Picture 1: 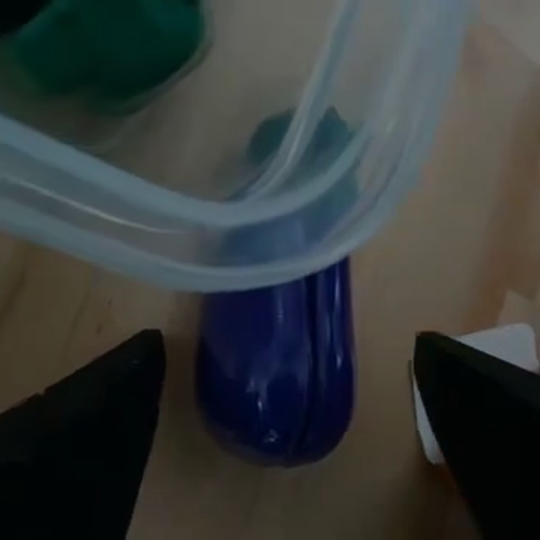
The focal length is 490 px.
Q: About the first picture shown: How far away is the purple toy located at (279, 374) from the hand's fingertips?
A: About 1.7 centimetres
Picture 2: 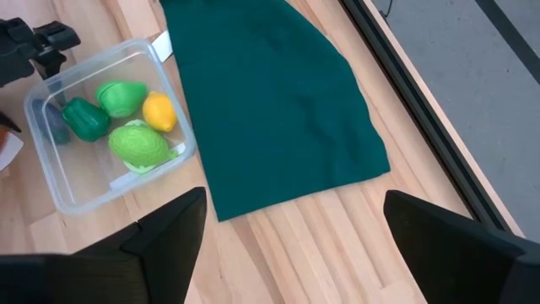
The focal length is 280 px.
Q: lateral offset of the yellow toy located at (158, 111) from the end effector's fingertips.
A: Left: 14.5 centimetres
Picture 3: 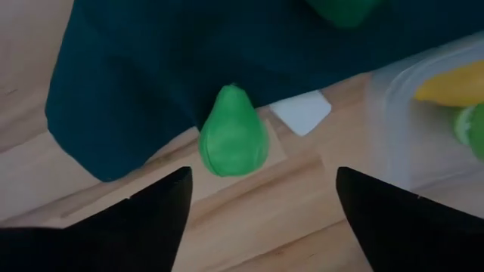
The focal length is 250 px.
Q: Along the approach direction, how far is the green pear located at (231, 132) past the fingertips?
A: About 5.1 centimetres
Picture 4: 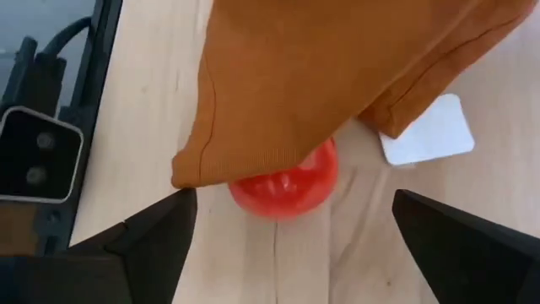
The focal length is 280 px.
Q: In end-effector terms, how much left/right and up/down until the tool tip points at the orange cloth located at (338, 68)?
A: Right: 1.1 centimetres and up: 5.1 centimetres
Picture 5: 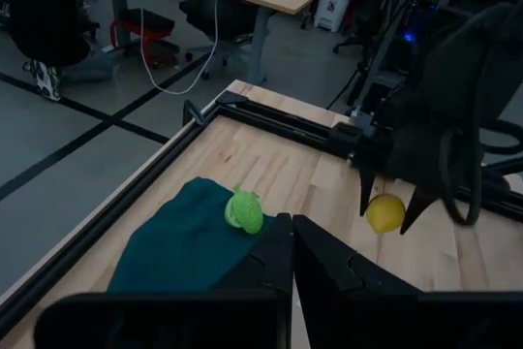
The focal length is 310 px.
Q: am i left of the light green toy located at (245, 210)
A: No
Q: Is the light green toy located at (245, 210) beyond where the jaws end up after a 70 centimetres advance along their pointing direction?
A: No
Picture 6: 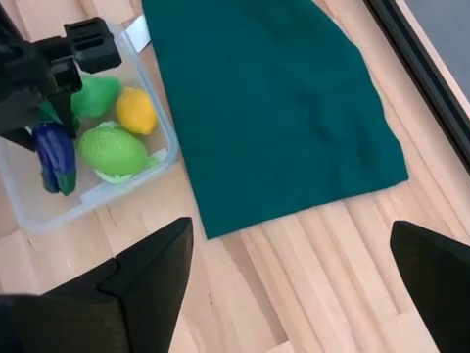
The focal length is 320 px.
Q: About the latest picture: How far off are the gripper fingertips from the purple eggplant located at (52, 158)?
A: About 28.3 centimetres
